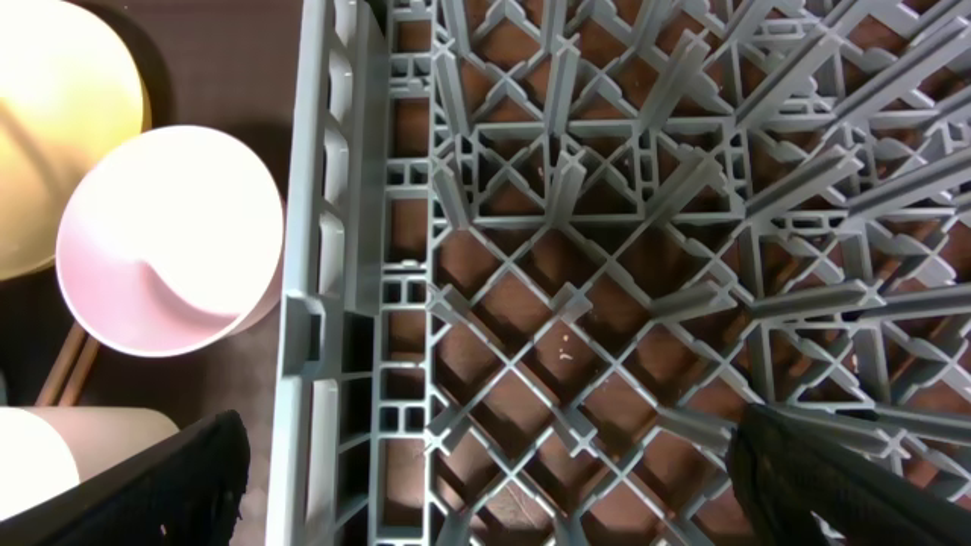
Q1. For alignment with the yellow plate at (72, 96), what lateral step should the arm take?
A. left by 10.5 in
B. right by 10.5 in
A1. A.

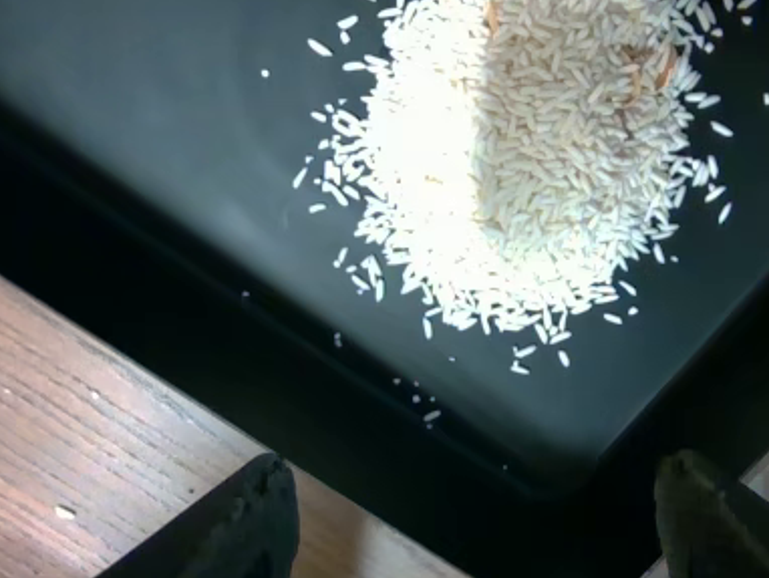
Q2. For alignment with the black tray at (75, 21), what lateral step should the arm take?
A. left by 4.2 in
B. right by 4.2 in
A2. A.

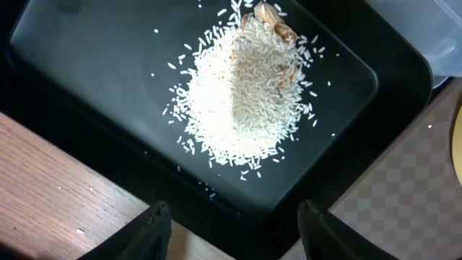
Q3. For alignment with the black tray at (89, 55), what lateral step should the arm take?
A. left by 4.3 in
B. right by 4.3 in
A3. A.

